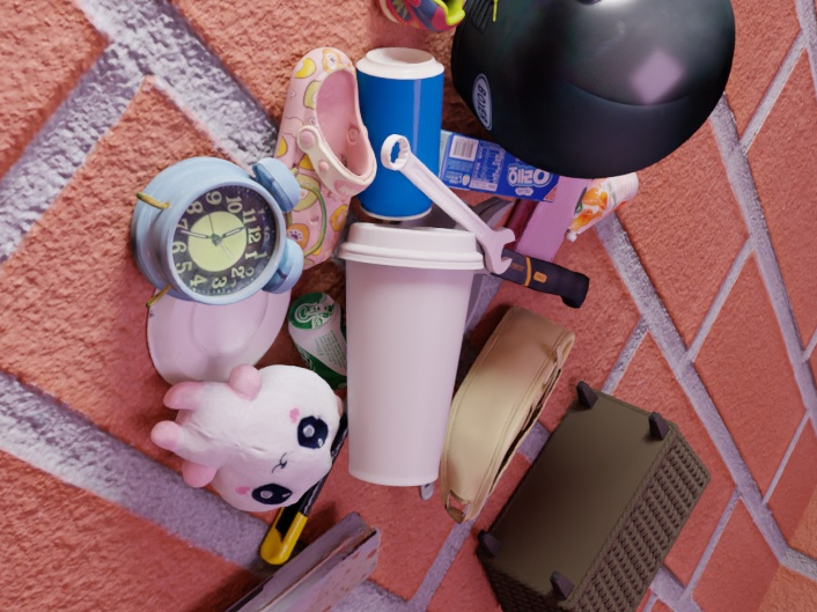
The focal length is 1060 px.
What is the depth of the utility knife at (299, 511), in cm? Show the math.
Opposite edges: (347, 409), (264, 563)
Real size parallel to the image plane ≈ 17.7 cm
Size in the image = √((347 − 264)² + (563 − 409)²) = 175 px
Distance = focal length × real size ÷ size in the image = 1060 × 17.7 ÷ 175 = 107.2 cm
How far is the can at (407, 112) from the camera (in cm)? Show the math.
Opposite edges: (399, 47), (399, 221)
Real size parallel to the image plane ≈ 16.1 cm
Size in the image = 221 − 47 = 174 px
Distance = focal length × real size ÷ size in the image = 1060 × 16.1 ÷ 174 = 98.1 cm
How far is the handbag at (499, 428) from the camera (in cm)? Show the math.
Opposite edges: (553, 321), (445, 511)
Real size parallel to the image plane ≈ 25.3 cm
Size in the image = √((553 − 445)² + (511 − 321)²) = 219 px
Distance = focal length × real size ÷ size in the image = 1060 × 25.3 ÷ 219 = 122.5 cm
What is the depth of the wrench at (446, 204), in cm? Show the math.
Opposite edges: (386, 137), (510, 263)
Real size parallel to the image plane ≈ 16.7 cm
Size in the image = √((510 − 386)² + (263 − 137)²) = 177 px
Distance = focal length × real size ÷ size in the image = 1060 × 16.7 ÷ 177 = 100.0 cm
